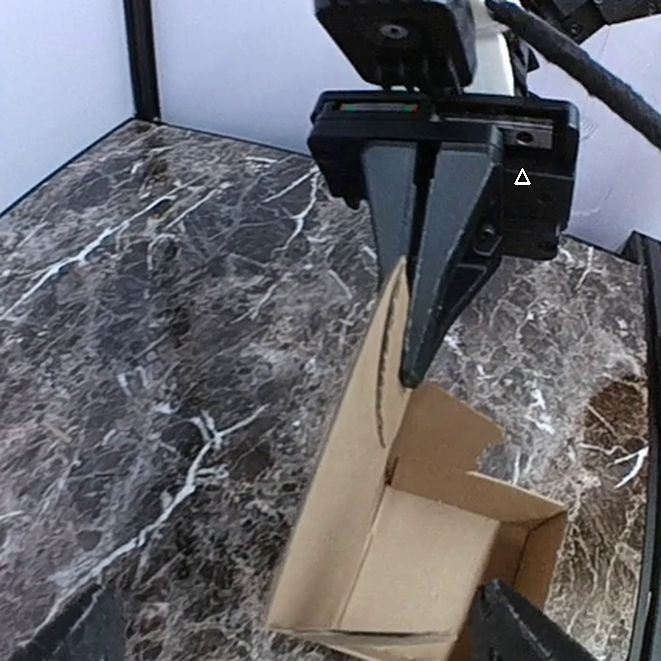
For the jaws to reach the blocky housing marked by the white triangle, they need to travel 3.1in right, 2.7in up and 4.7in forward.
